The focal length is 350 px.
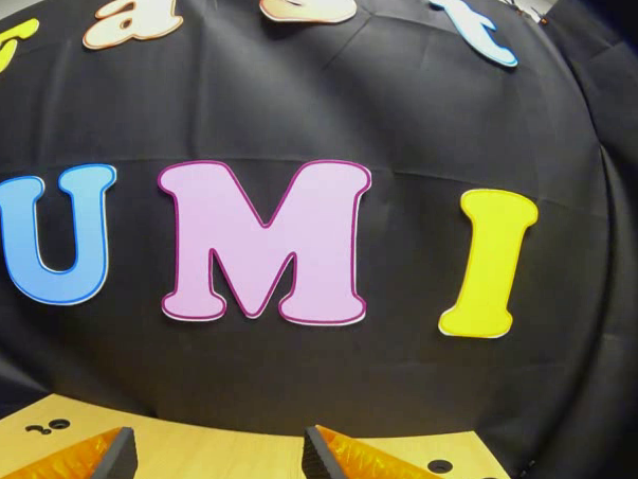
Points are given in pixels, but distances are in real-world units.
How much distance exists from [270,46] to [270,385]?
743mm

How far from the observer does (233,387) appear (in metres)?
0.582

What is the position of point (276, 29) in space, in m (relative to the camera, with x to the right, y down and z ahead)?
(-0.042, -0.486, 0.565)

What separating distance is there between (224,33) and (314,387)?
81.0 centimetres

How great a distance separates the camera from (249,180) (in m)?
0.552

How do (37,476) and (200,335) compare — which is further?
(200,335)

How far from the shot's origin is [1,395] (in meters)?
0.508

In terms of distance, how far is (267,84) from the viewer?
561 mm

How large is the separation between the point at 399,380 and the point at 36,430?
79.8 centimetres

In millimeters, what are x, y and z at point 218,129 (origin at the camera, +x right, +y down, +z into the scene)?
(-162, -223, 550)

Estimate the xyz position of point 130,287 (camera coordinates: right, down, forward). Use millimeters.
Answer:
(-338, 95, 539)

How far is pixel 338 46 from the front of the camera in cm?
56.4

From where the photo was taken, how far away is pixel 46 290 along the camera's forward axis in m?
0.514

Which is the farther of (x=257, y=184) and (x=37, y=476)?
(x=257, y=184)

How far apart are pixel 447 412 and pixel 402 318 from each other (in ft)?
0.934

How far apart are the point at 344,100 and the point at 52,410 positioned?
102.8cm

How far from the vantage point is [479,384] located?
59.8cm

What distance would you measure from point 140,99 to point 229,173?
256mm

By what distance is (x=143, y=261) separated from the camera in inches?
21.13

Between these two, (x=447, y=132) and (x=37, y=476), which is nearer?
(x=37, y=476)

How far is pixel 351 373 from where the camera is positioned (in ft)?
1.910
